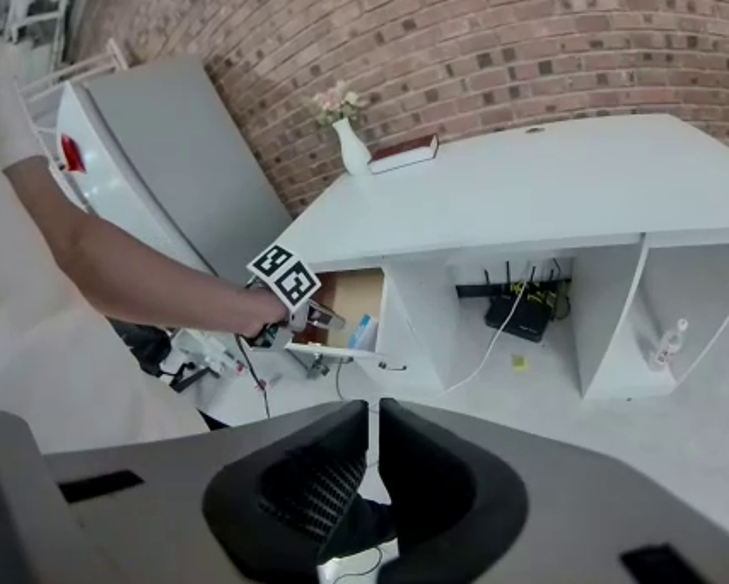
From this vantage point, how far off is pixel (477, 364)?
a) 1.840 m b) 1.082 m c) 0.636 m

b

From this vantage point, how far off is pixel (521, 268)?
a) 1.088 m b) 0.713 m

a

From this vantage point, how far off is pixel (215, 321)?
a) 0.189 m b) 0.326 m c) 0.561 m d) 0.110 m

b

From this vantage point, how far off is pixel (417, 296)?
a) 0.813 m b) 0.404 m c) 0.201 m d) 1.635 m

a

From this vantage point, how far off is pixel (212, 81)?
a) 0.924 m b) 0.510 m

a

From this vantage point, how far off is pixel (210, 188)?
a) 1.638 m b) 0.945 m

b

